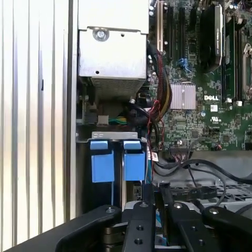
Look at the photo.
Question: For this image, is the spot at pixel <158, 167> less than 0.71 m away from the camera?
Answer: yes

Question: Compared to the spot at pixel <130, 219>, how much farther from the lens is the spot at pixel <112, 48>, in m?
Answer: 0.103

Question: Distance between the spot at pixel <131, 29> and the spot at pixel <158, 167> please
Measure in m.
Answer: 0.228

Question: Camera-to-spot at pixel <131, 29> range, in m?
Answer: 0.196

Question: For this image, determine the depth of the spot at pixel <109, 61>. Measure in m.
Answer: 0.193

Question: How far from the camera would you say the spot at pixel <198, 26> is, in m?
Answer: 0.351

